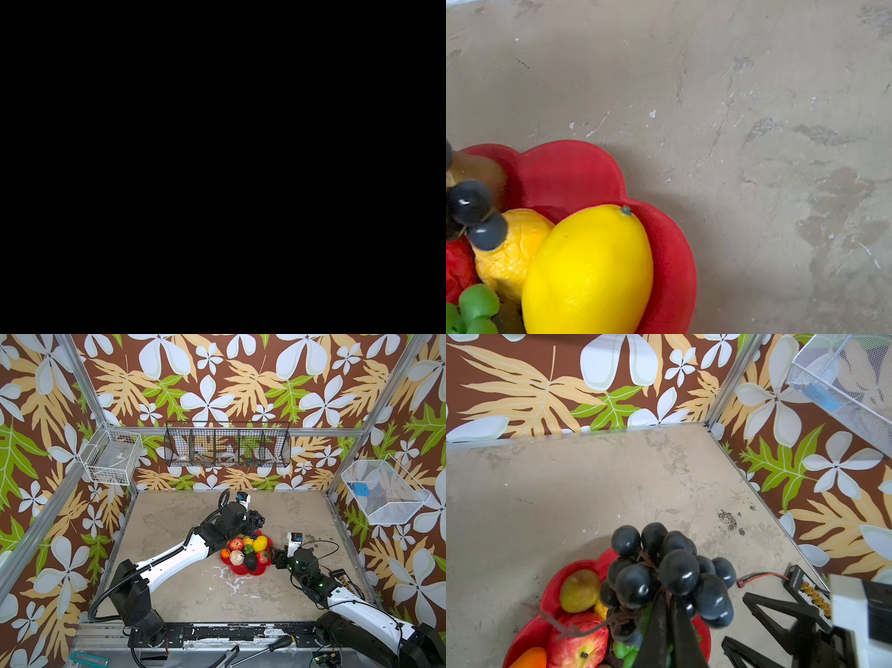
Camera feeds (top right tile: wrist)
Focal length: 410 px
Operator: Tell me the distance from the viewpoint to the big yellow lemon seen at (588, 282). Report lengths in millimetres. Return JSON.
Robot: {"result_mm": 187}
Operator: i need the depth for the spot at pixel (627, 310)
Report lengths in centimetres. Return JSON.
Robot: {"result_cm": 19.4}
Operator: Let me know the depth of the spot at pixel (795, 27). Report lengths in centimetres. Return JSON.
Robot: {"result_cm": 37.4}
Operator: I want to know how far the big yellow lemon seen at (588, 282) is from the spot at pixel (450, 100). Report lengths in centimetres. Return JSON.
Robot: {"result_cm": 31.1}
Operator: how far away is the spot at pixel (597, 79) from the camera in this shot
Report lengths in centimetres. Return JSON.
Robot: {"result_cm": 38.0}
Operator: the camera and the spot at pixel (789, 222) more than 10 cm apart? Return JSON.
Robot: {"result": true}
